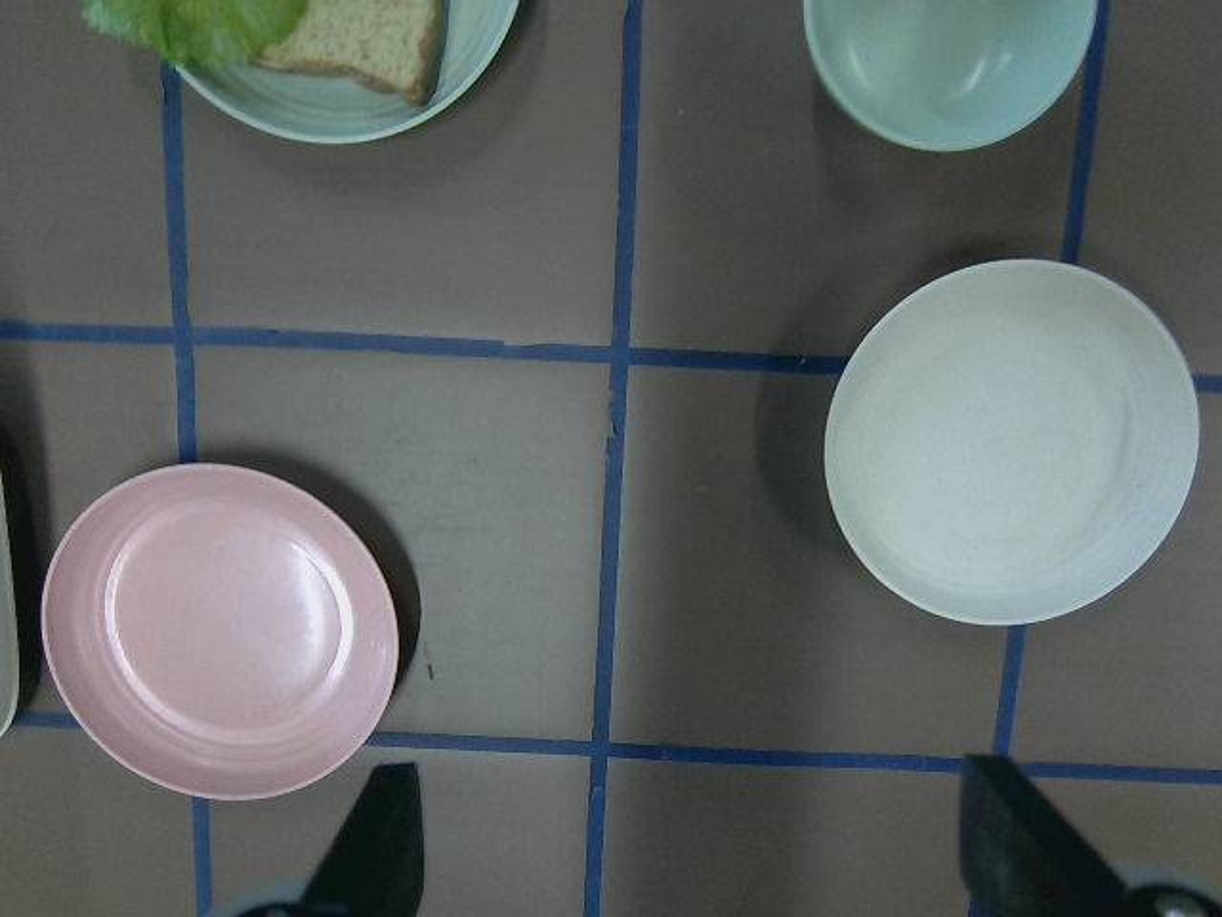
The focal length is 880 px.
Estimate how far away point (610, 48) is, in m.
0.464
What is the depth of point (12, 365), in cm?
49.5
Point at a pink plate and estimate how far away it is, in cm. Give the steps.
Location: (222, 635)
Edge pixels: (44, 631), (396, 631)
Apparent size = 396 − 44 = 352 px
Actual size ≈ 20.3 cm
Depth = focal length × actual size ÷ apparent size = 880 × 20.3 ÷ 352 = 50.8 cm
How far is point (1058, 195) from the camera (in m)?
0.478
